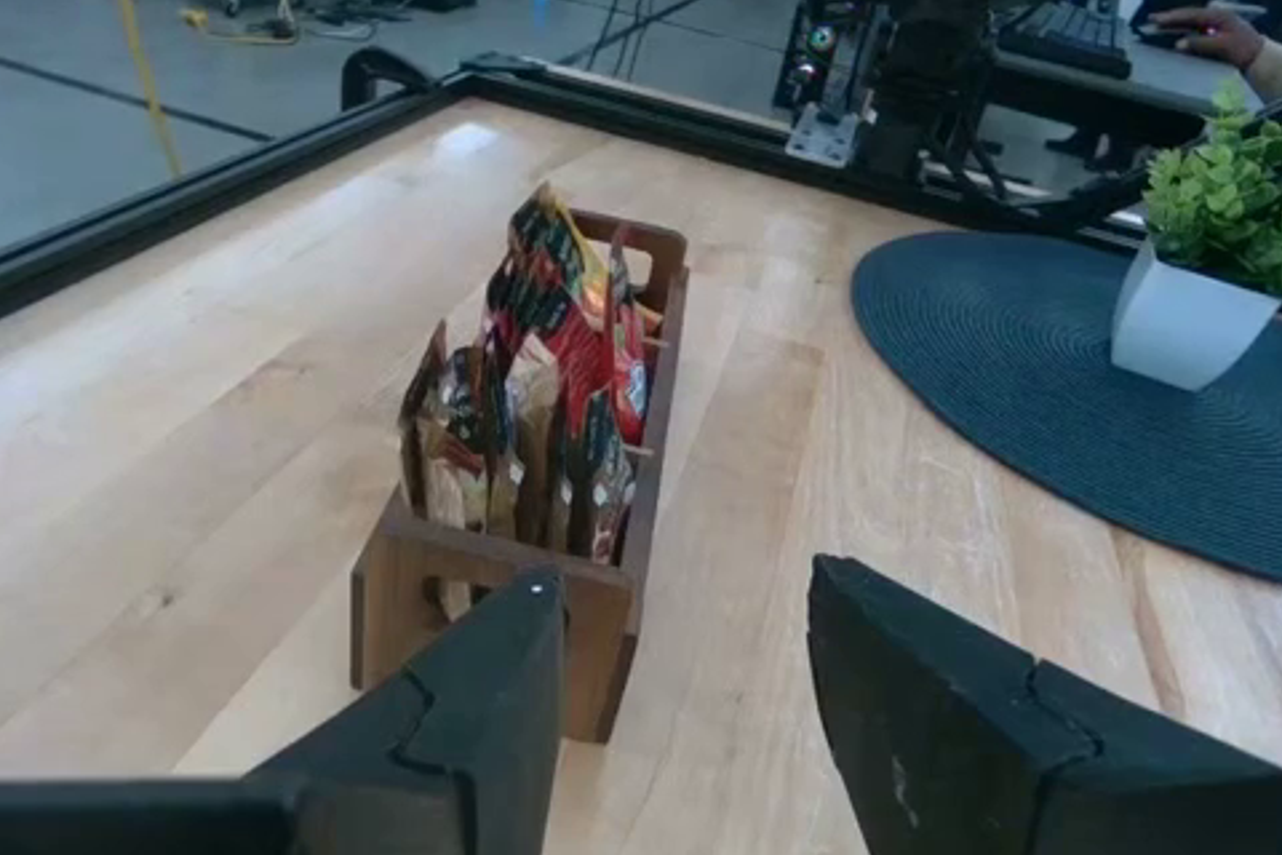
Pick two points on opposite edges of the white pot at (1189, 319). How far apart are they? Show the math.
Real size: about 6.5 cm
Opposite edges: (1162, 380), (1208, 278)
Size in pixels = sqrt((1208 - 1162)^2 + (380 - 278)^2) = 112 px
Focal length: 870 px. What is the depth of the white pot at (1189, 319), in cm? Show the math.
Distance = focal length * real size / size in pixels = 870 * 6.5 / 112 = 50.5 cm
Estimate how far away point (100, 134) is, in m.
2.614
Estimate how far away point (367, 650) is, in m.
0.245
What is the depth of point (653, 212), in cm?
59.8
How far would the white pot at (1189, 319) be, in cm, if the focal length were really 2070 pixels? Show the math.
Distance = focal length * real size / size in pixels = 2070 * 6.5 / 112 = 120.1 cm
